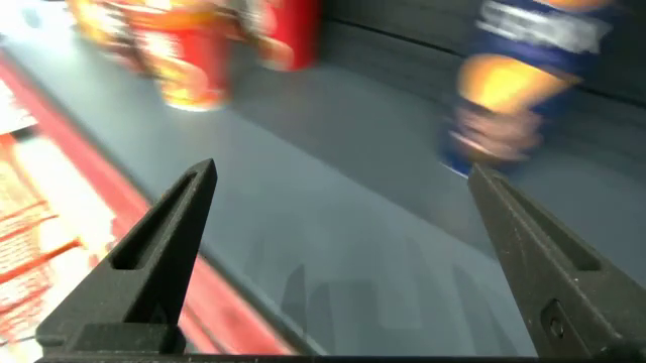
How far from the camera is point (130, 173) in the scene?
0.963ft

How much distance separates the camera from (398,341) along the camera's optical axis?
0.19m

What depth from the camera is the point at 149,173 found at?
11.55 inches

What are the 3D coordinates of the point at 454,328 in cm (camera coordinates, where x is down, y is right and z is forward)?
(8.8, 7.8, 19.4)

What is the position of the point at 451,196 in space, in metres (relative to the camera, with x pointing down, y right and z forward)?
(0.013, 0.104, 0.267)

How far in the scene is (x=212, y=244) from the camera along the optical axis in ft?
0.78

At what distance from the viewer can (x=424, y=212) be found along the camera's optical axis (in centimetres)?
25.6

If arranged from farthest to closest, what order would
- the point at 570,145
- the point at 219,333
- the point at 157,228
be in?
the point at 570,145
the point at 219,333
the point at 157,228

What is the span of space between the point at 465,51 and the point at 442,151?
0.337ft

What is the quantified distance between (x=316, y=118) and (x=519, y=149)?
18.9cm

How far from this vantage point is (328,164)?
0.30 metres

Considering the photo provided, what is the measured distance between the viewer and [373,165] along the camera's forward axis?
11.59 inches

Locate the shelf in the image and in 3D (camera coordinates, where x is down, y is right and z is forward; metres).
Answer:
(343, 182), at (0.002, 0.018, 0.282)

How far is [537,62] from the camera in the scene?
0.20 metres

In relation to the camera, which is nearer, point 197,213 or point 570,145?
point 197,213

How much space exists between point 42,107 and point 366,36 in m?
0.37

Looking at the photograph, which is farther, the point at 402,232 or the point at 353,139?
the point at 353,139

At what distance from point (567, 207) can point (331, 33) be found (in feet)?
0.99
